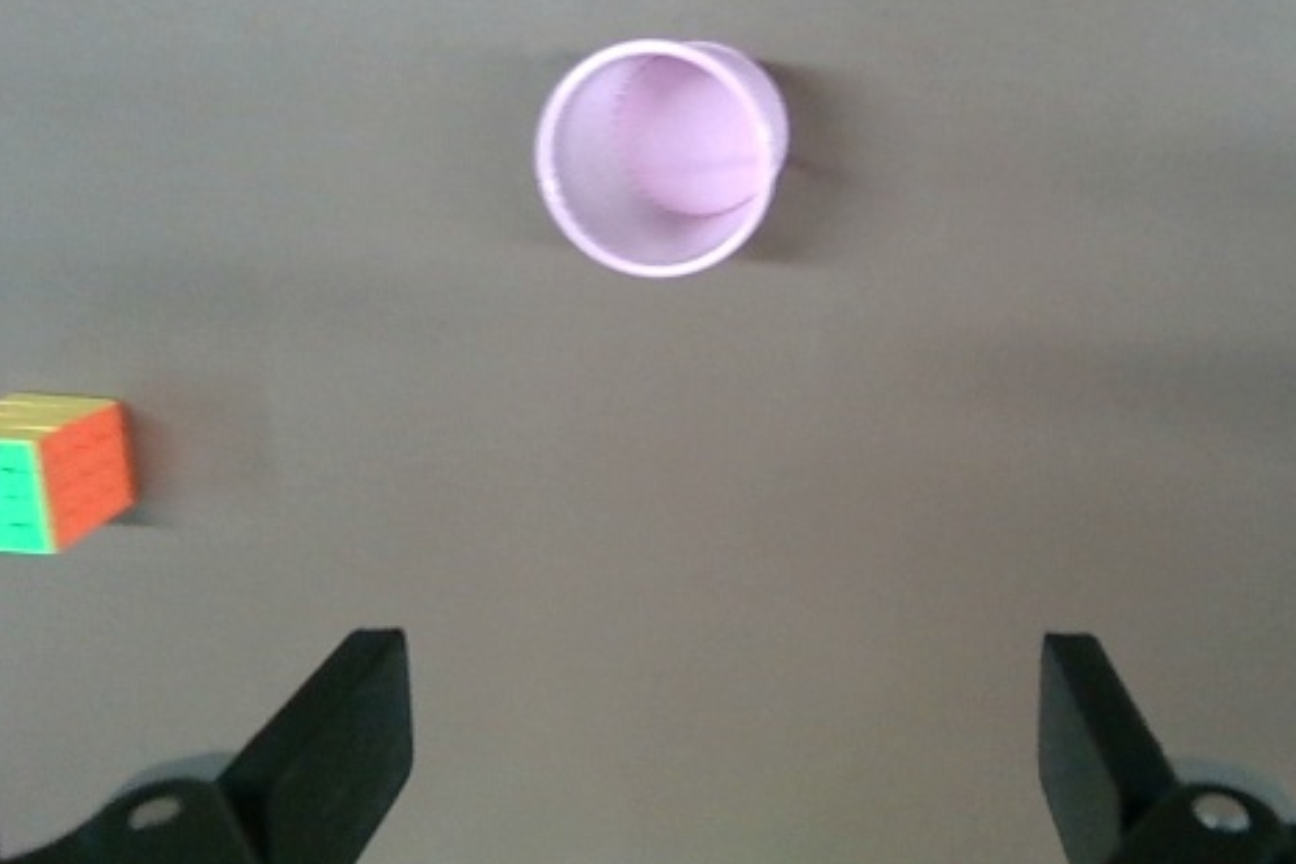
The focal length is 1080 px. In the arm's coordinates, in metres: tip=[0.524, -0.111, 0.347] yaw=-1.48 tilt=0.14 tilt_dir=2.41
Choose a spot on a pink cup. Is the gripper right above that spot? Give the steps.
Pink cup: pixel (660, 145)
Spot straight below the gripper: (850, 287)
Offset right in the picture ≈ -0.087 m
Offset up in the picture ≈ 0.068 m
Picture right, in the arm's axes = (cos(yaw), sin(yaw)) = (cos(-1.48), sin(-1.48)) = (0.091, -0.996)
Picture up, in the arm's axes = (-sin(yaw), cos(yaw)) = (0.996, 0.091)
Move = offset right × picture right + offset up × picture up = -0.087 × (0.091, -0.996) + 0.068 × (0.996, 0.091) = (0.060, 0.093) m
Goal = tip + move = (0.524, -0.111) + (0.060, 0.093) = (0.584, -0.018) m
Distance to move = √(0.060² + 0.093²) = 0.111 m
Lined up (within 0.02 m)? 0.111 ≥ 0.02, so no
